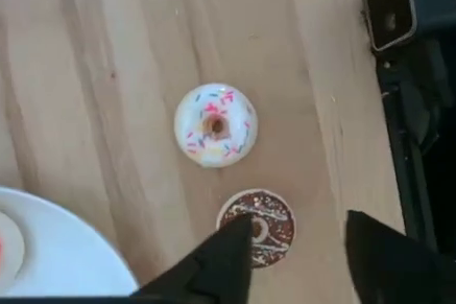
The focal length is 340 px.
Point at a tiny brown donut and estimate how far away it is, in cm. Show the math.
Position in the image: (258, 203)
Edge pixels: (234, 195), (286, 253)
Size in the image = √((286 − 234)² + (253 − 195)²) = 78 px
Physical size ≈ 4.7 cm
Depth = focal length × physical size / size in the image = 340 × 4.7 / 78 = 20.5 cm
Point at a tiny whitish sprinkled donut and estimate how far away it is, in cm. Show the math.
Position in the image: (216, 116)
Edge pixels: (174, 125), (257, 125)
Size in the image = 257 − 174 = 83 px
Physical size ≈ 4.9 cm
Depth = focal length × physical size / size in the image = 340 × 4.9 / 83 = 20.1 cm
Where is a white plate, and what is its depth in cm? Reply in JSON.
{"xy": [75, 266], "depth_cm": 20.4}
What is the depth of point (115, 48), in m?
0.21
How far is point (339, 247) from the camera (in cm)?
22.7
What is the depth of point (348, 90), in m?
0.22
